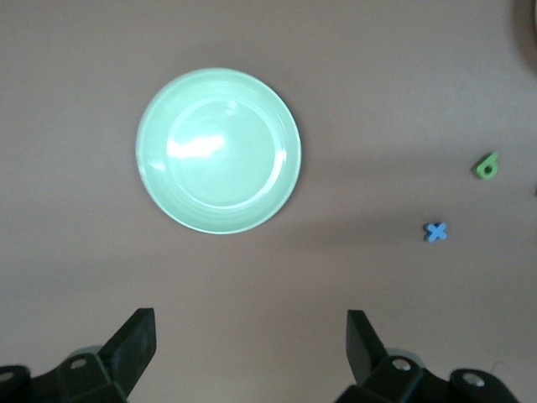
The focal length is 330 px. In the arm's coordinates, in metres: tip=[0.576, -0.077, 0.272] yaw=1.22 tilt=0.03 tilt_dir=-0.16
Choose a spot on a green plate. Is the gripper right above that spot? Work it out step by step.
Green plate: pixel (219, 142)
Where the gripper would land: (262, 227)
Error right in the picture: about -0.052 m
Error up in the picture: about 0.113 m
Picture right, in the arm's axes = (cos(yaw), sin(yaw)) = (cos(1.22), sin(1.22)) = (0.344, 0.939)
Picture up, in the arm's axes = (-sin(yaw), cos(yaw)) = (-0.939, 0.344)
Move = error right * picture right + error up * picture up = -0.052 * (0.344, 0.939) + 0.113 * (-0.939, 0.344) = (-0.124, -0.010) m
Target = tip + move = (0.576, -0.077) + (-0.124, -0.010) = (0.452, -0.087) m
Length of the move = sqrt((-0.124)^2 + (-0.010)^2) = 0.124 m
Lined up (within 0.02 m)? 0.124 >= 0.02, so no
